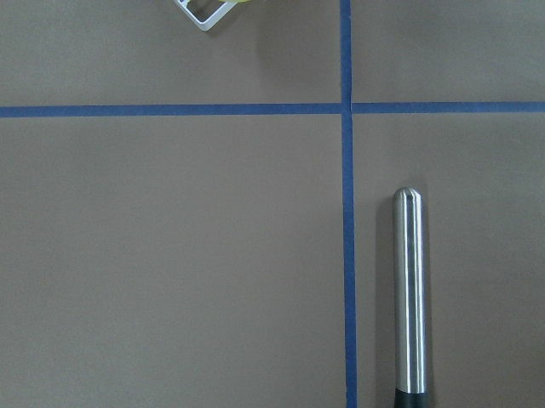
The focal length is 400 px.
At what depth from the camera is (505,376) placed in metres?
0.355

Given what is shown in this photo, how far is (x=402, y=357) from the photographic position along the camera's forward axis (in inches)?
13.43

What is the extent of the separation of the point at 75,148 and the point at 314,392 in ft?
1.010

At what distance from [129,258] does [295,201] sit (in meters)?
0.157

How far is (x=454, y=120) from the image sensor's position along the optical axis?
361 millimetres

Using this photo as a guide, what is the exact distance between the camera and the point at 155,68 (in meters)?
0.361

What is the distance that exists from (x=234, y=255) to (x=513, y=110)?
0.944 feet

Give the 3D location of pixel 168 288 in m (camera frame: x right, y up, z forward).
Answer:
(-0.094, -0.074, 0.356)

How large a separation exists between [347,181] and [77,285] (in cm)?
26.0

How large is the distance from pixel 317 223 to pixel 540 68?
25.1cm

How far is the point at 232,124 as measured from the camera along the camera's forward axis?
360 mm

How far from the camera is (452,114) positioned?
1.186 feet

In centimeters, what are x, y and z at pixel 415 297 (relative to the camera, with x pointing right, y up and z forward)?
(12.4, -7.9, 34.3)

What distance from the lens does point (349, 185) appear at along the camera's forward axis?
359 millimetres

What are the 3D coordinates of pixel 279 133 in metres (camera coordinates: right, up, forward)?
(0.006, 0.066, 0.360)

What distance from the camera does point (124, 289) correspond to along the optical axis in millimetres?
355

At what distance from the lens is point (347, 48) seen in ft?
1.189

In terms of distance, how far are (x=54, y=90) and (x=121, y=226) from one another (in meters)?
0.139
